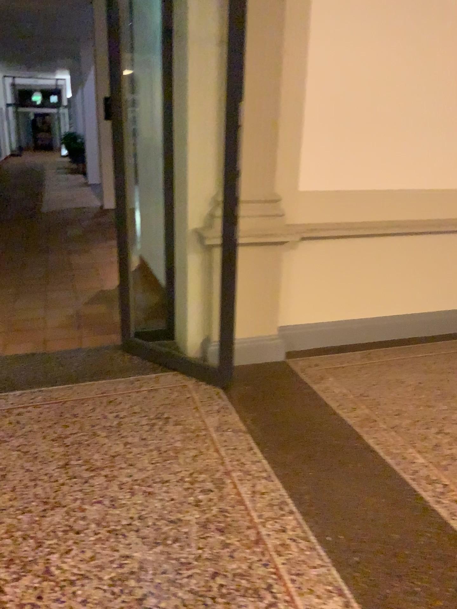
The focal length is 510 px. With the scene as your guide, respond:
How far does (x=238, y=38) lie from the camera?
9.25 ft

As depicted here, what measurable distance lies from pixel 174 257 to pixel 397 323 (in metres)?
1.79

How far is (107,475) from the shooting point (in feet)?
7.21

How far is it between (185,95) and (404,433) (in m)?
2.21

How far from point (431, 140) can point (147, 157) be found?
253cm

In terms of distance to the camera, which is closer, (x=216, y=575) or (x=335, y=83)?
(x=216, y=575)

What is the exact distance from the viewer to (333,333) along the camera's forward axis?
3701 millimetres

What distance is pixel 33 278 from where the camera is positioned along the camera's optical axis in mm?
4977

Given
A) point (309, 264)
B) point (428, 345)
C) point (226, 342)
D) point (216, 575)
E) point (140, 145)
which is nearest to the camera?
point (216, 575)

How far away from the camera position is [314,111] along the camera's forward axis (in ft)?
10.4

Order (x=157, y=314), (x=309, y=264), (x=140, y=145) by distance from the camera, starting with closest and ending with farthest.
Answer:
(x=309, y=264) → (x=157, y=314) → (x=140, y=145)

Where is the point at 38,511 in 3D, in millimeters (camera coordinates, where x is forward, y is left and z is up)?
(1982, 738, -832)

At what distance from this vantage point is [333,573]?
1.75m

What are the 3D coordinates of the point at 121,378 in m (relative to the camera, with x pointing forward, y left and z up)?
(3.07, 0.64, -0.49)

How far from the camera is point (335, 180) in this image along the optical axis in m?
3.38

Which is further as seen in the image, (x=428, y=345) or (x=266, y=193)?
(x=428, y=345)

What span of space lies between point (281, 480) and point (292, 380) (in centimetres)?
100

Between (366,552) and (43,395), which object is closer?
(366,552)

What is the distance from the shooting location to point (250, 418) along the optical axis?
2.70m

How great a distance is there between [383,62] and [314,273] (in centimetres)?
142

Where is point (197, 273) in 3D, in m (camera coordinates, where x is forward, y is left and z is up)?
(3.15, 0.19, 0.15)

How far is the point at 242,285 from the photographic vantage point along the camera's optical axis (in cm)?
324

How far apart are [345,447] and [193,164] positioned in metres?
1.79
